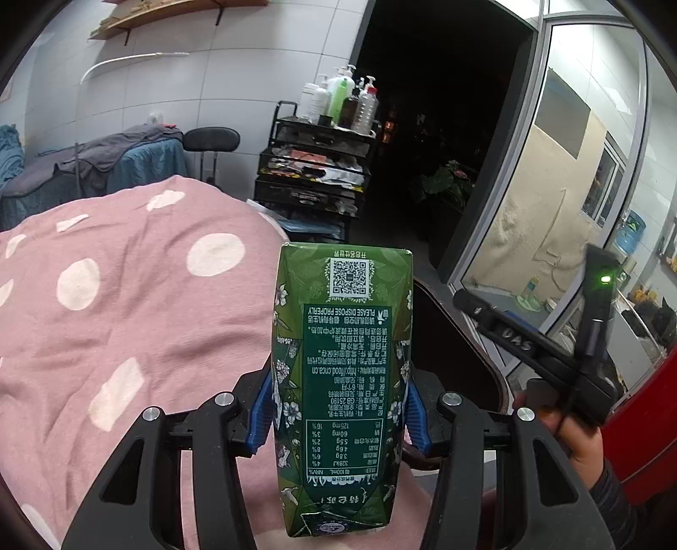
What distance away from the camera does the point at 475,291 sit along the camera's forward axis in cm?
163.2

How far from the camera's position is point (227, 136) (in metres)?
1.020

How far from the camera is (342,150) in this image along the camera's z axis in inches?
29.98

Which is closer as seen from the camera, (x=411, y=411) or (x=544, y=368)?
(x=411, y=411)

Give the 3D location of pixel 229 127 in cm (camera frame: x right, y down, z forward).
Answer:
(-57.4, -80.9, 108.0)

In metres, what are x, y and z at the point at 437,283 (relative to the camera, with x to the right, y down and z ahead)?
(0.687, -0.007, 1.737)

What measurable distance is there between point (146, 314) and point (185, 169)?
118.6 cm

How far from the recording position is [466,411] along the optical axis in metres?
0.067

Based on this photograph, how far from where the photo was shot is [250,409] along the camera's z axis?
2.90 inches

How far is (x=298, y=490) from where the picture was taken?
72mm

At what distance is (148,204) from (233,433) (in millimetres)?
388

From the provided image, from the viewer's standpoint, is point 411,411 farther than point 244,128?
No

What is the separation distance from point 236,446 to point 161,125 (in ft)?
4.769

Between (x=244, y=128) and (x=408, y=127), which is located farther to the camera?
(x=408, y=127)

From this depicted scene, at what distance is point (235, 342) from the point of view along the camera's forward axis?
0.561 ft

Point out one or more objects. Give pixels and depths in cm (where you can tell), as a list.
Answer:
- black cart (313, 169): 67.1 cm
- green drink carton (342, 380): 8.0 cm
- glass door (562, 190)
- pink dotted blanket (118, 321): 20.3 cm
- dark doorway (440, 127): 244.1 cm

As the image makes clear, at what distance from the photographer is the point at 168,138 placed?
84.4 cm

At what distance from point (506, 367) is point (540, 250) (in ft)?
3.581
